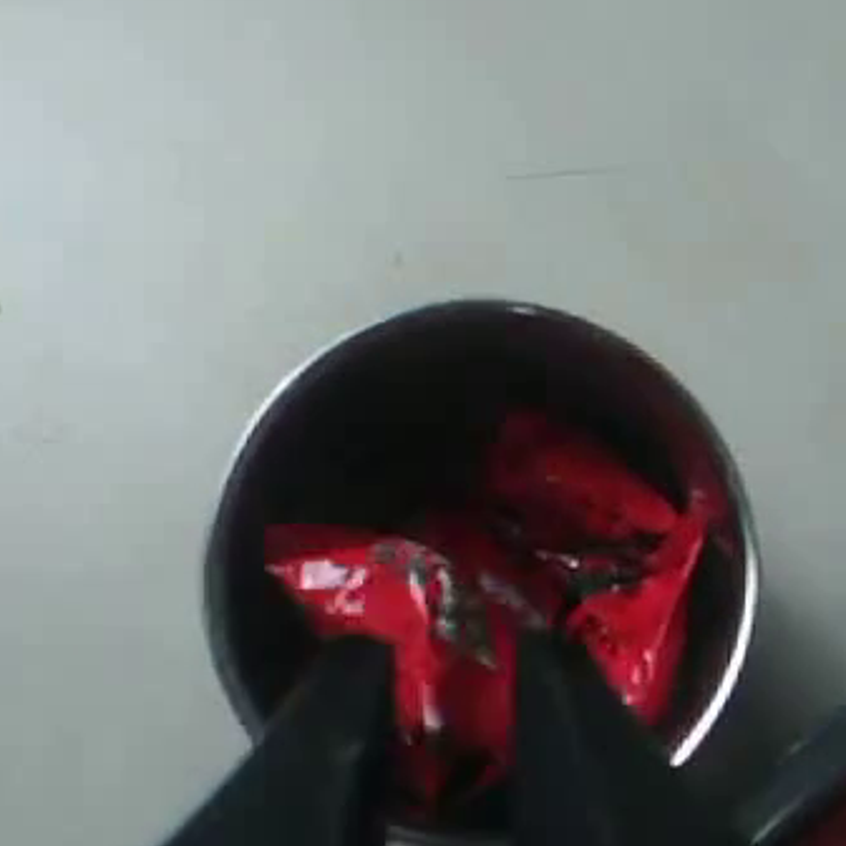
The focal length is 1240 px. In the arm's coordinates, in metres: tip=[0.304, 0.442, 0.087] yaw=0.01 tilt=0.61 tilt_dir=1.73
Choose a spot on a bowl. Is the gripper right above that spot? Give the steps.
Bowl: at (391, 416)
Spot straight below the gripper: (467, 719)
Error right in the picture ≈ -0.014 m
Error up in the picture ≈ 0.041 m
Picture right, in the arm's axes = (cos(yaw), sin(yaw)) = (cos(0.01), sin(0.01)) = (1.000, 0.010)
Picture up, in the arm's axes = (-sin(yaw), cos(yaw)) = (-0.010, 1.000)
Move = error right · picture right + error up · picture up = -0.014 · (1.000, 0.010) + 0.041 · (-0.010, 1.000) = (-0.014, 0.041) m
Goal = tip + move = (0.304, 0.442) + (-0.014, 0.041) = (0.290, 0.483) m
Distance to move = √((-0.014)² + 0.041²) = 0.043 m
Lined up (within 0.02 m)? 0.043 ≥ 0.02, so no
